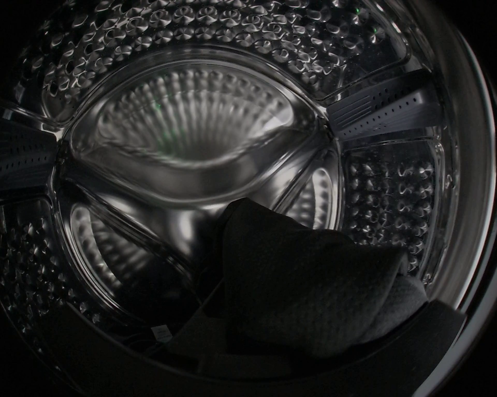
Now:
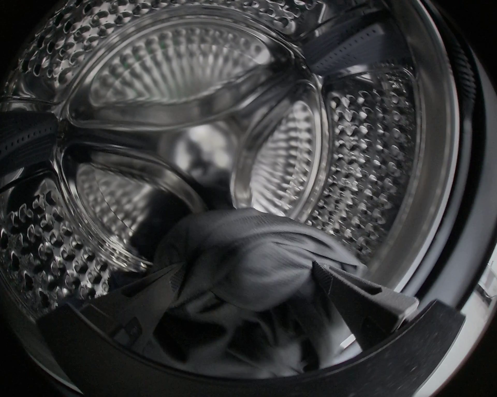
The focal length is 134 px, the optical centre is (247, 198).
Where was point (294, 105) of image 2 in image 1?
[313, 173]
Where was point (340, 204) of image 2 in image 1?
hidden
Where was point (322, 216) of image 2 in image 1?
hidden
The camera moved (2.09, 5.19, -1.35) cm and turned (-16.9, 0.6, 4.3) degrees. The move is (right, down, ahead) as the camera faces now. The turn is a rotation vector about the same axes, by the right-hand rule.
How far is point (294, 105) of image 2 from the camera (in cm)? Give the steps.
Same point in image 1: (313, 173)
Lens distortion: too large to triangulate
Depth ≈ 19.1 cm
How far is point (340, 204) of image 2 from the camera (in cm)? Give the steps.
Same point in image 1: hidden, so can't triangulate
Depth ≈ 20.4 cm
